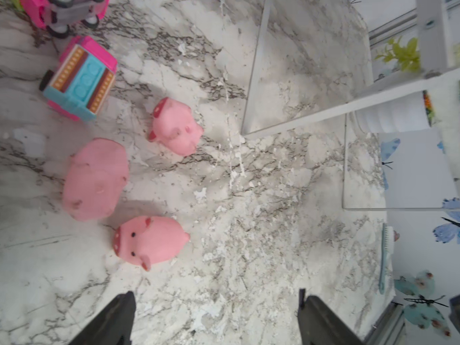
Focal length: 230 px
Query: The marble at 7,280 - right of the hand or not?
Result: No
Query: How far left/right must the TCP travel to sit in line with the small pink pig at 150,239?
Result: Left: 1.6 inches
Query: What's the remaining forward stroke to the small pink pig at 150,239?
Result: 1.9 inches
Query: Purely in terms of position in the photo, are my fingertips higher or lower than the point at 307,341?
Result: Higher
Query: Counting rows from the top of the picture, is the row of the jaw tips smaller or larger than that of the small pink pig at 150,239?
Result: Larger
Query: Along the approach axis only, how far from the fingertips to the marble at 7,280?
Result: 0.8 inches
